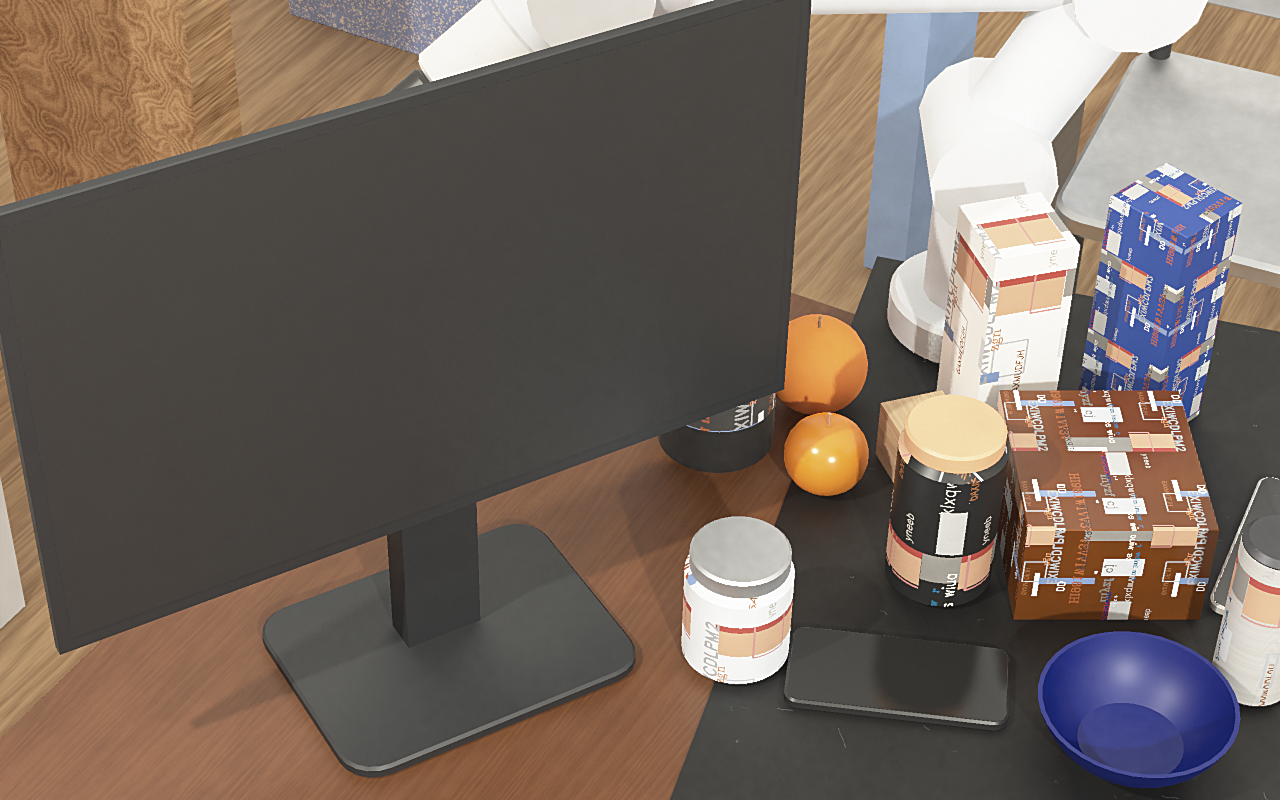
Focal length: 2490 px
Is the point at (x=933, y=322) at a shallower depth than the jar @ (x=946, y=500)? Answer: No.
What is the depth value of the box @ (x=1103, y=507)? Answer: Approx. 1.71 m.
How far does the camera sit from the point at (x=1009, y=330)? Answer: Approx. 1.79 m.
which one closer to camera, the point at (x=499, y=76) or the point at (x=69, y=656)? Answer: The point at (x=499, y=76).
Distance, the jar @ (x=946, y=500) to the box @ (x=1103, y=507)? Answer: Approx. 0.11 m.
For my depth test, please say which of the point at (x=483, y=169) and the point at (x=700, y=415) is the farther object. Answer: The point at (x=700, y=415).
Using depth, how far is the point at (x=1009, y=330) from the point at (x=779, y=176)? Answer: Approx. 0.27 m.
Range to the point at (x=779, y=176)? Answer: Approx. 1.61 m.
